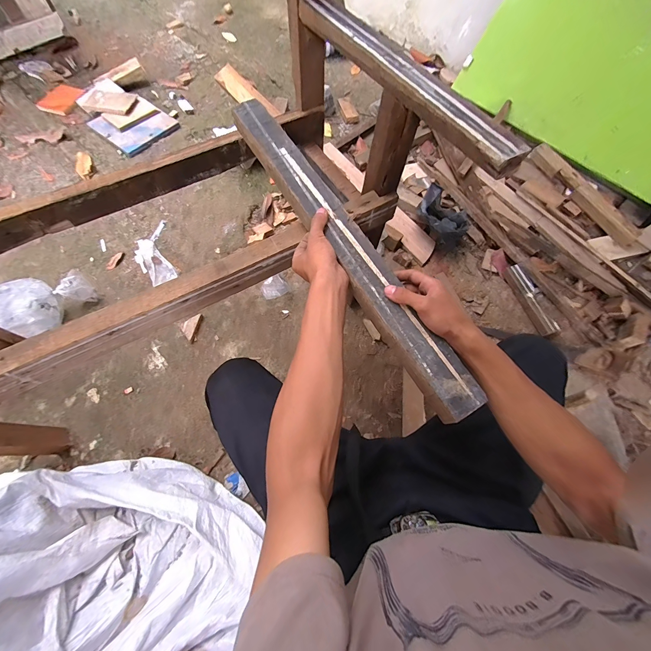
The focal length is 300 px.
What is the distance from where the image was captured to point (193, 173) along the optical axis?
62.1 centimetres

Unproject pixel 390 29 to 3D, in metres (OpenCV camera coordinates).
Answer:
(0.326, -1.482, 1.478)

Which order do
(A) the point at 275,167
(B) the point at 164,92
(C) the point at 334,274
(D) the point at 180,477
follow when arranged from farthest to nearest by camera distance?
(B) the point at 164,92
(D) the point at 180,477
(A) the point at 275,167
(C) the point at 334,274

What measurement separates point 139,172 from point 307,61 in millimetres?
388

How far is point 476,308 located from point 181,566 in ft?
3.483

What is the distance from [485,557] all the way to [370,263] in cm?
38.0

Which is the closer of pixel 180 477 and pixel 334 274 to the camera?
pixel 334 274

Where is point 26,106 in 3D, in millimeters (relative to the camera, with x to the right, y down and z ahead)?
(-1224, -896, 1210)

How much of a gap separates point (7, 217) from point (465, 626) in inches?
32.49

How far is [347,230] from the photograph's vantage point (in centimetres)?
46.2

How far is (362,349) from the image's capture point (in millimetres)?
892

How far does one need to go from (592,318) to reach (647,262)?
39.3cm

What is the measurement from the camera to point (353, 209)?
543 millimetres

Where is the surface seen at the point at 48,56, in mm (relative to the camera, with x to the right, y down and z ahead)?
(-1263, -1227, 1346)

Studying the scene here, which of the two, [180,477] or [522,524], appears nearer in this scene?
[522,524]

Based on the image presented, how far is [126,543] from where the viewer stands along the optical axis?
2.099 feet

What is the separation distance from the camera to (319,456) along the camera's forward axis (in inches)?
12.25

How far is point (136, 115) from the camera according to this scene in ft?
3.860

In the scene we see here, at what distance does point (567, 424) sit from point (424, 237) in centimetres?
80.2

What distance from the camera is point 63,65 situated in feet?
4.386

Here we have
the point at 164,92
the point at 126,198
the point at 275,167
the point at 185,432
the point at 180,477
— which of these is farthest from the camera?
the point at 164,92

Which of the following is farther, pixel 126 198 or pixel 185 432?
pixel 185 432

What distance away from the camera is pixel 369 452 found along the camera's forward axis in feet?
1.646
